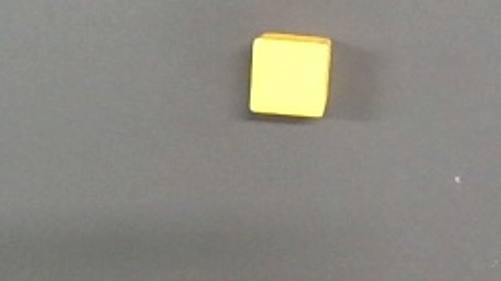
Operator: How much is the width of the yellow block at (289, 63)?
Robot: Around 2.0in
